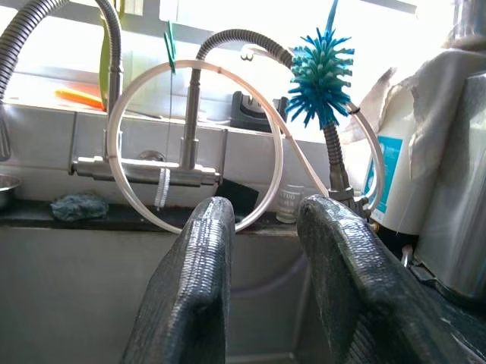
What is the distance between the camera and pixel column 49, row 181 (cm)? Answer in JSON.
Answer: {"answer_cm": 40.0}
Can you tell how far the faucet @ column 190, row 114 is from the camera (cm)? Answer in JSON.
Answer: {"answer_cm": 39.0}
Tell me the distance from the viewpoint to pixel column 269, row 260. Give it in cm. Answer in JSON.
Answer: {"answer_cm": 45.3}
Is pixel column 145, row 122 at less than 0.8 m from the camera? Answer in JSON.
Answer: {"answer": true}
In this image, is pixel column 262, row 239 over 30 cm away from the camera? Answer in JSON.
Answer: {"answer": true}
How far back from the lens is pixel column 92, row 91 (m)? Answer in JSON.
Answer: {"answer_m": 0.444}
